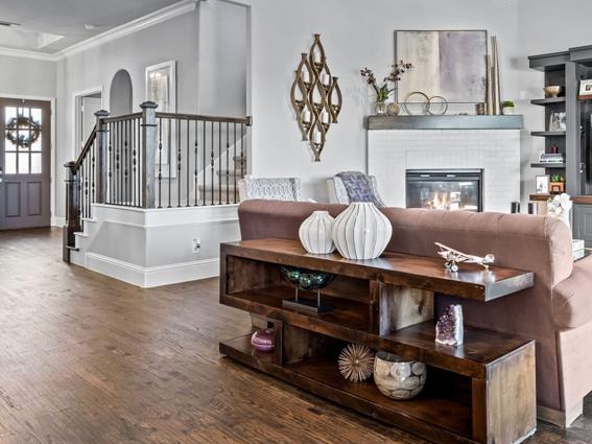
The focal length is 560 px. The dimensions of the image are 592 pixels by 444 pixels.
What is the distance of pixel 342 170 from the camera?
6.91m

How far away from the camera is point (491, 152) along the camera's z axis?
669cm

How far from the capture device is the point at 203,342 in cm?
357

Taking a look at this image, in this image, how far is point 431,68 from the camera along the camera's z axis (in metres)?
6.92

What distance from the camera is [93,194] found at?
680cm

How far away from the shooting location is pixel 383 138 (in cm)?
697

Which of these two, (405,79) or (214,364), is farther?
(405,79)

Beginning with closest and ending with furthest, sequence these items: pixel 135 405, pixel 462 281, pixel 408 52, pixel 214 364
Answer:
1. pixel 462 281
2. pixel 135 405
3. pixel 214 364
4. pixel 408 52

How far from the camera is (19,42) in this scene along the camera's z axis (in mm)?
10101

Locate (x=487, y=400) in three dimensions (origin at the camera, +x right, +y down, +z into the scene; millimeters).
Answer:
(657, 610, 1897)

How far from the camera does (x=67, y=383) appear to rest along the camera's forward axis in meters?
2.98

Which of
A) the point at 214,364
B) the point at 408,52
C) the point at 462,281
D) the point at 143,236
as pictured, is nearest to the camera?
the point at 462,281

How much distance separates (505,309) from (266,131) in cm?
434

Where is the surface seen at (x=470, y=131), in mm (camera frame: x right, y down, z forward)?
(2185, -1134, 6722)

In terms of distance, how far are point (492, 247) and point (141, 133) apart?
411 centimetres

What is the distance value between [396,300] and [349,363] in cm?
49

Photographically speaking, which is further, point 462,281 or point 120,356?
point 120,356

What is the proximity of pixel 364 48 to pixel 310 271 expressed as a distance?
497 cm

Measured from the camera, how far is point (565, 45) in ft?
20.6

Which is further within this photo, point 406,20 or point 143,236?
point 406,20

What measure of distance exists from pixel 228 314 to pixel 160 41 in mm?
4925

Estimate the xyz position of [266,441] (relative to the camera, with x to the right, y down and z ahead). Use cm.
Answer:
(-10, 83, 225)

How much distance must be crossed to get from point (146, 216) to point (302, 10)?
9.60 ft
